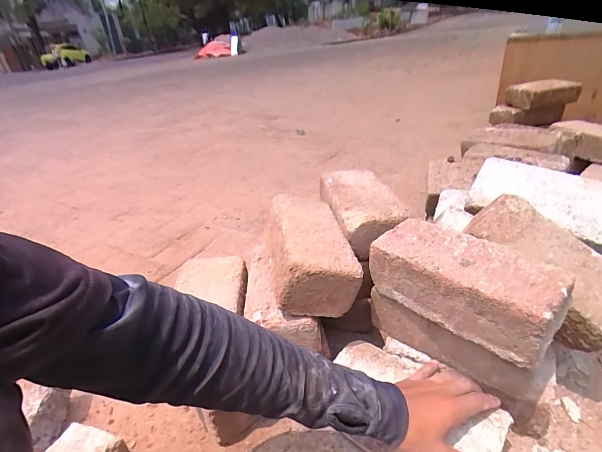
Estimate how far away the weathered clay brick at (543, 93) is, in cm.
107.7
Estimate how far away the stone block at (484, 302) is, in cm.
42.3
